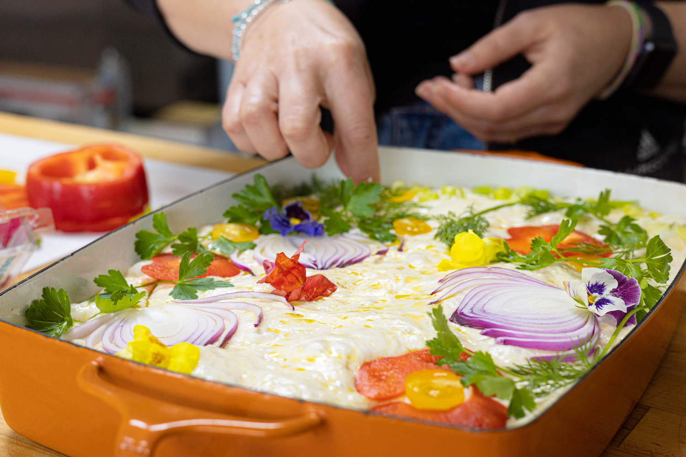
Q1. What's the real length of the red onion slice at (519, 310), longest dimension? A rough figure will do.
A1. 0.09 m, roughly.

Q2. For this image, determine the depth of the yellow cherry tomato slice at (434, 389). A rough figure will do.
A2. It's 0.40 m away.

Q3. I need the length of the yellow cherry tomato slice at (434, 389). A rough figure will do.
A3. About 0.03 m.

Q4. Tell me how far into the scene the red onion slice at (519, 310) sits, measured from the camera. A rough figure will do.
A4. The camera is 0.45 m from the red onion slice at (519, 310).

